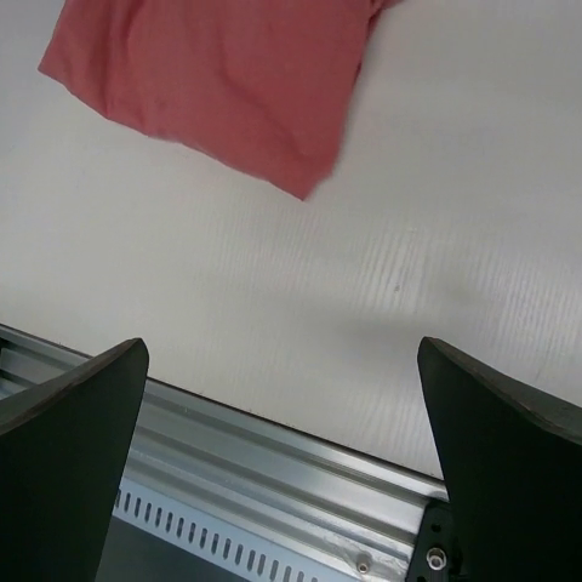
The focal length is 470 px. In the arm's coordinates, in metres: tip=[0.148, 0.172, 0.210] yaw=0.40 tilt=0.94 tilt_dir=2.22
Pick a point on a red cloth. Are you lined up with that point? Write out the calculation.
Red cloth: pixel (244, 81)
Spot straight below the gripper: (373, 326)
Offset right in the picture ~ -0.088 m
Offset up in the picture ~ 0.179 m
Picture right, in the arm's axes = (cos(yaw), sin(yaw)) = (cos(0.40), sin(0.40)) = (0.921, 0.389)
Picture up, in the arm's axes = (-sin(yaw), cos(yaw)) = (-0.389, 0.921)
Move = offset right * picture right + offset up * picture up = -0.088 * (0.921, 0.389) + 0.179 * (-0.389, 0.921) = (-0.151, 0.131) m
New position = tip + move = (0.148, 0.172) + (-0.151, 0.131) = (-0.003, 0.303) m
Distance to move = sqrt((-0.151)**2 + 0.131**2) = 0.200 m
Lined up (within 0.02 m)? 0.200 >= 0.02, so no
